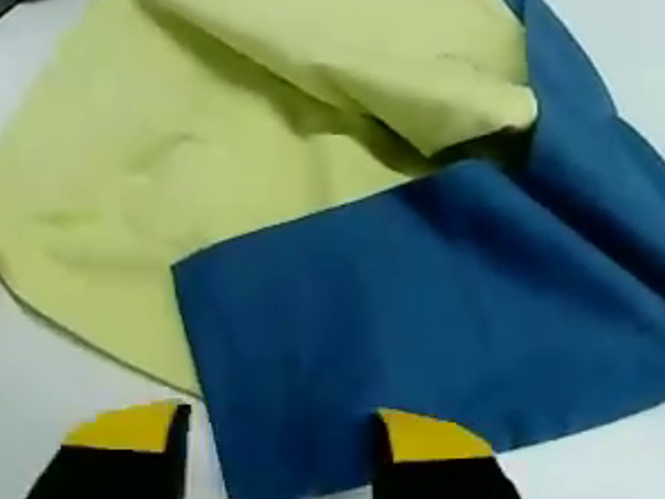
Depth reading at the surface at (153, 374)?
Approx. 5.8 inches
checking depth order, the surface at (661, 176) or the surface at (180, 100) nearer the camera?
The surface at (661, 176)
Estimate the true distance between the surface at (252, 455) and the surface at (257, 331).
Approx. 1.6 inches
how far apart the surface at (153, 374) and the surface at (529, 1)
Approx. 11.2 inches
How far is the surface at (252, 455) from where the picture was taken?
Approx. 5.3 inches
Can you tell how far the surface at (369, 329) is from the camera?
Approx. 5.9 inches
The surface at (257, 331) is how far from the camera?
Approx. 5.9 inches
